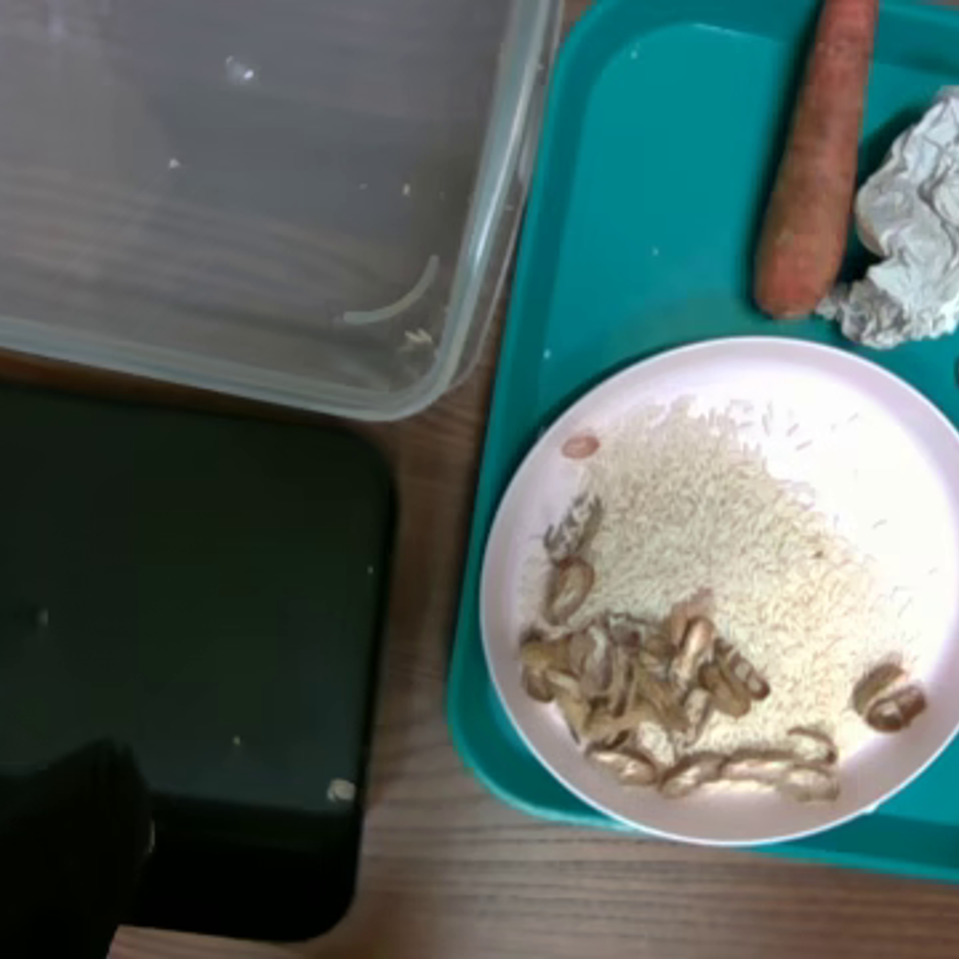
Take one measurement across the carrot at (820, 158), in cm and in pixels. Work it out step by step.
Real span ≈ 2.1 cm
Edge pixels: (786, 152), (854, 164)
Span in pixels = sqrt((854 - 786)^2 + (164 - 152)^2) = 69 px
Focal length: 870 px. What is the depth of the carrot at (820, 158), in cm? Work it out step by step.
Depth = focal length * real span / span in pixels = 870 * 2.1 / 69 = 26.5 cm
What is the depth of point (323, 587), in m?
0.32
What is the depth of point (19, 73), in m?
0.29
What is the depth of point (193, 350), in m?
0.30
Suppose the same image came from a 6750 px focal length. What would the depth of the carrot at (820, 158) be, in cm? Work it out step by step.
Depth = focal length * real span / span in pixels = 6750 * 2.1 / 69 = 205.4 cm
